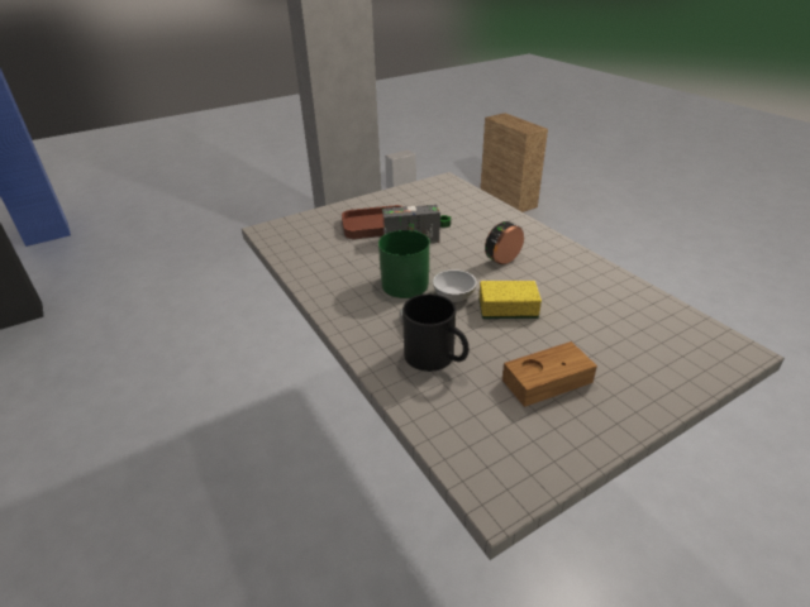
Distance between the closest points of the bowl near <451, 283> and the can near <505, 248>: 81 mm
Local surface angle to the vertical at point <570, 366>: 89 degrees
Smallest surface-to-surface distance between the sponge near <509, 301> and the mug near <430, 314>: 94 mm
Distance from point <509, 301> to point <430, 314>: 149 mm
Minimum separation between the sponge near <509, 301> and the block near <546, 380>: 108 mm
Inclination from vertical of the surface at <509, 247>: 0 degrees
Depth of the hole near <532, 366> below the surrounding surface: 7 mm
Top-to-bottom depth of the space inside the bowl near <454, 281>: 28 mm
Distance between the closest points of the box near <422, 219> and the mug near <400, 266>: 72 mm
